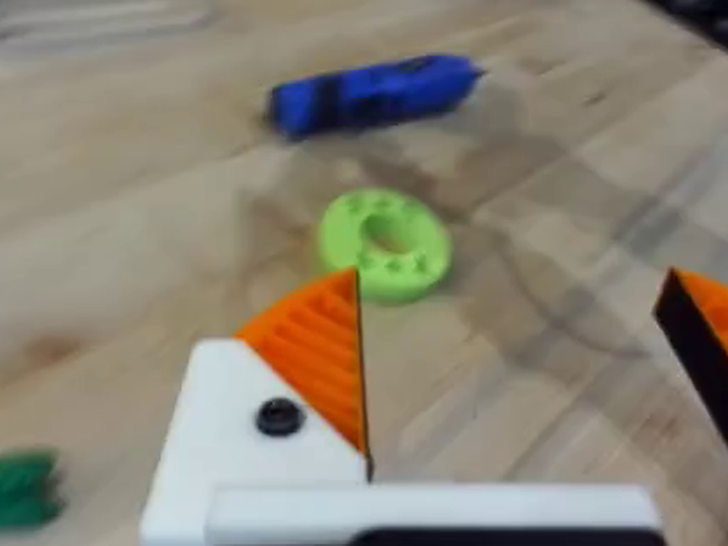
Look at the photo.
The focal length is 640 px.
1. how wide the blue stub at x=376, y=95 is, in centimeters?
about 4.5 cm
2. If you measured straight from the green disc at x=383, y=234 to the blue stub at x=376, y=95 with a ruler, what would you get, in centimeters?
about 12.7 cm
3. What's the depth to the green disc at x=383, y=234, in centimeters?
about 43.9 cm
